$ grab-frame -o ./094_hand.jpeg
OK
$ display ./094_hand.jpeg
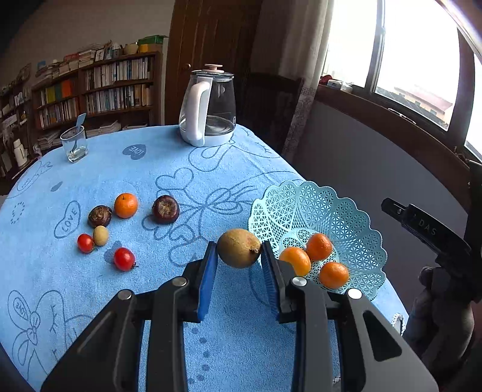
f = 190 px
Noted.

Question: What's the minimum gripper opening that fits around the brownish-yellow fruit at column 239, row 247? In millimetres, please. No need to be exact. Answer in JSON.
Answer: {"estimate_mm": 28}

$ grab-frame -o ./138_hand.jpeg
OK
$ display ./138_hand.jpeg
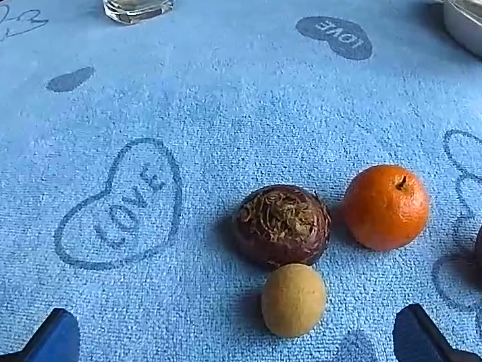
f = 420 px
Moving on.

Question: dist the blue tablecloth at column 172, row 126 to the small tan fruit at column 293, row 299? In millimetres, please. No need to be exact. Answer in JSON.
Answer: {"estimate_mm": 131}

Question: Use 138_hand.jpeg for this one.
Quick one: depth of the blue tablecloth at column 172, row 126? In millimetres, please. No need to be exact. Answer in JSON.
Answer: {"estimate_mm": 235}

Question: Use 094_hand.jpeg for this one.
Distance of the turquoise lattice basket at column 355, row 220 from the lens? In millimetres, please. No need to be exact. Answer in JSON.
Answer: {"estimate_mm": 270}

